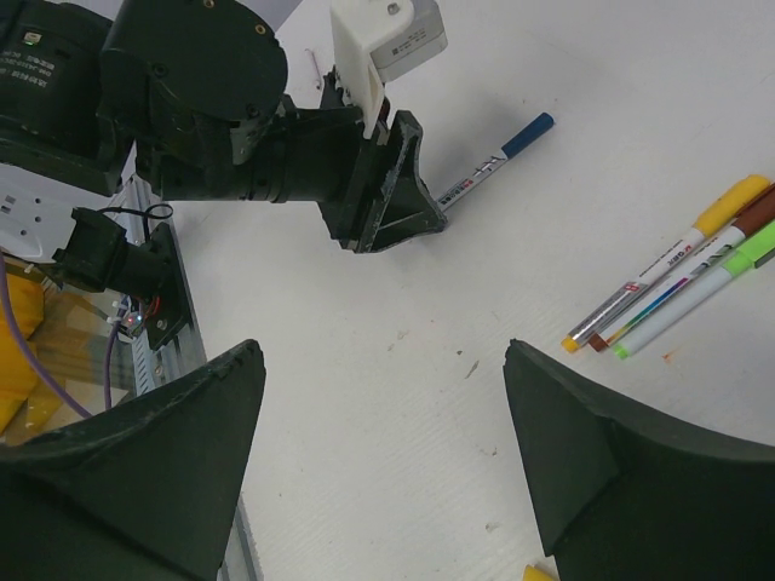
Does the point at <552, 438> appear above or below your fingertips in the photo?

Below.

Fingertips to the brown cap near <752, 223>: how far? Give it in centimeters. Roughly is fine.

23cm.

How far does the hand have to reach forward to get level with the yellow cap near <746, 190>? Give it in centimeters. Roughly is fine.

13cm.

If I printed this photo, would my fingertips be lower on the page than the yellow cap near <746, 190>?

Yes.

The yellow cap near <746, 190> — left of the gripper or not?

No.

